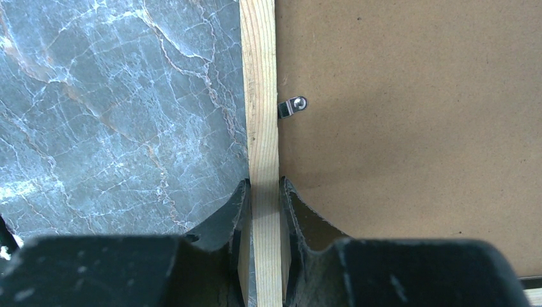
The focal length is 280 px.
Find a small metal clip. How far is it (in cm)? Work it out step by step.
Position in the image: (294, 105)
Opposite edges: (278, 112), (307, 100)
Size in the image = √((307 - 278)² + (112 - 100)²) = 31 px
Physical size ≈ 1.6 cm
Depth = focal length × physical size / size in the image = 280 × 1.6 / 31 = 14.5 cm
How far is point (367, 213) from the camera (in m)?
0.163
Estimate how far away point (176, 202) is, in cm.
16.0
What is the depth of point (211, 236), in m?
0.075
